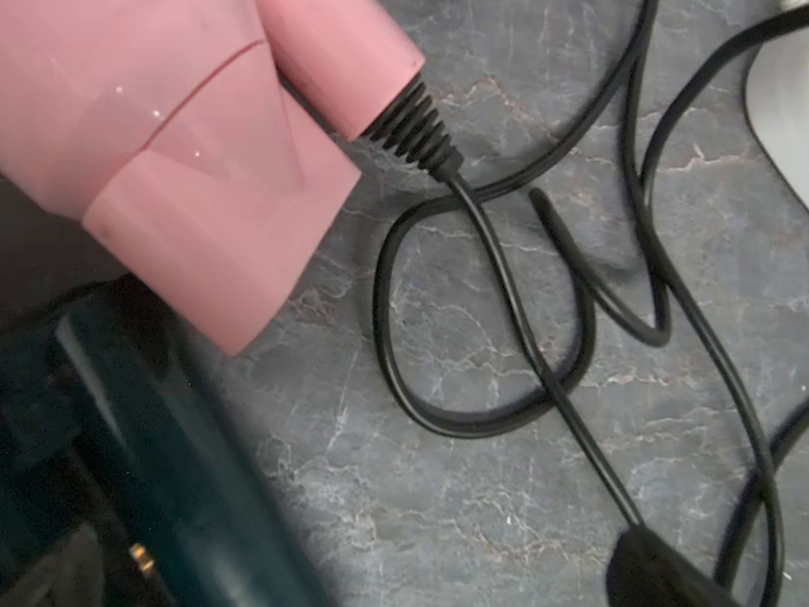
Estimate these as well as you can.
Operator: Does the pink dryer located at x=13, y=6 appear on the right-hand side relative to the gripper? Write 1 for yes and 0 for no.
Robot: 0
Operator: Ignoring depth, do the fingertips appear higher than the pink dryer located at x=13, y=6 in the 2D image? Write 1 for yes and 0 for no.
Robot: 0.
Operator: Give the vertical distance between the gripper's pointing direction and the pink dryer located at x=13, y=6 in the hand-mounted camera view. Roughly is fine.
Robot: Roughly 81 mm up.
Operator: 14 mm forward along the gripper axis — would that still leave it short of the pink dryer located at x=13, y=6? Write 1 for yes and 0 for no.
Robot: 1
